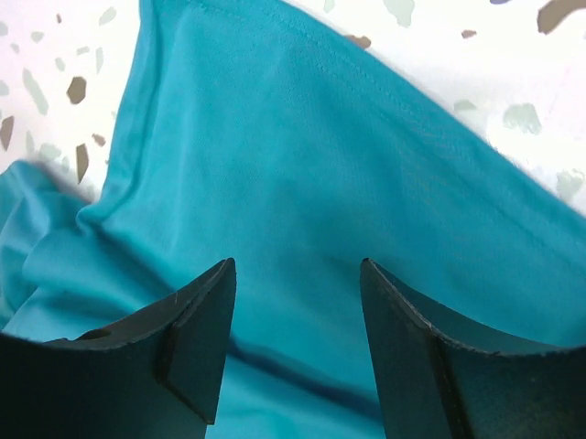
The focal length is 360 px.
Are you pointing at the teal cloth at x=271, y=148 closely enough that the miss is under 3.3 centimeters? Yes.
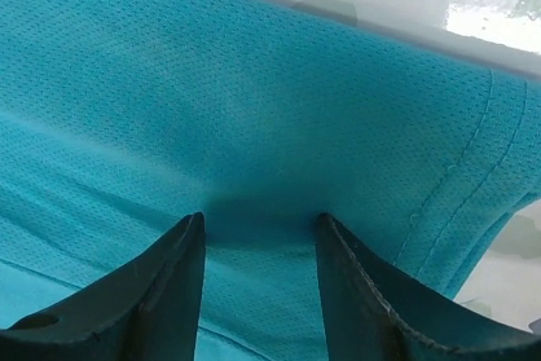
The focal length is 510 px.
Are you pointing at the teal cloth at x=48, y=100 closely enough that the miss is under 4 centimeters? No.
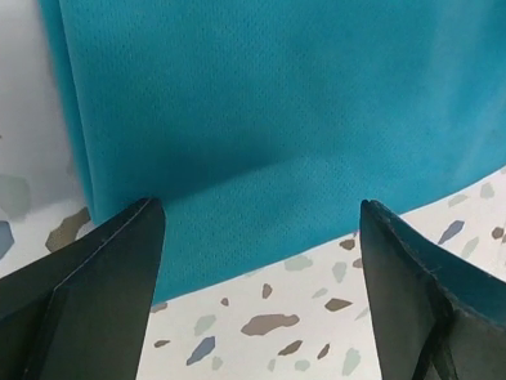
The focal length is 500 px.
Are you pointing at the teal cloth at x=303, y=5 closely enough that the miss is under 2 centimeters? No.
